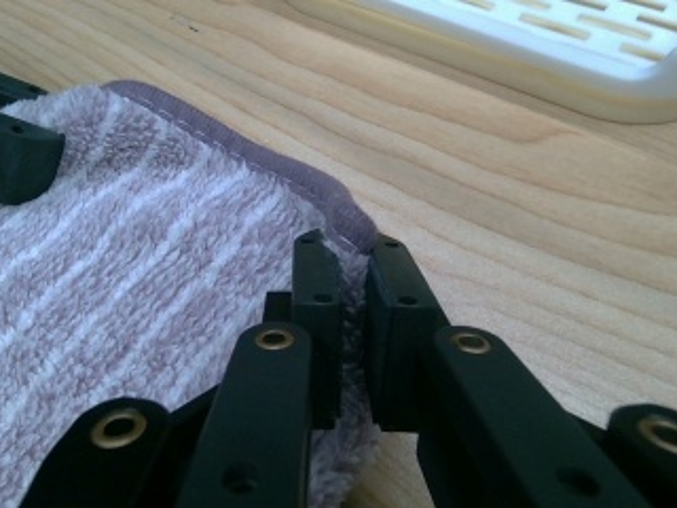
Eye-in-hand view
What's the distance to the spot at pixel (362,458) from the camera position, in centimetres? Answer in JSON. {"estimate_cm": 8.3}
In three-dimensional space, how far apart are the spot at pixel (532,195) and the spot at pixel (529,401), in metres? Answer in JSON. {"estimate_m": 0.087}
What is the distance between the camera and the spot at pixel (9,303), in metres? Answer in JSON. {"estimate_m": 0.094}
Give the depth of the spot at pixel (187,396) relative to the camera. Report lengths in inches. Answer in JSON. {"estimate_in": 3.4}
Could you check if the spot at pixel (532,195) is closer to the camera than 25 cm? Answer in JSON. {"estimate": true}
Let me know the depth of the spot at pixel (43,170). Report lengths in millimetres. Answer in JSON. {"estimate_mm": 102}
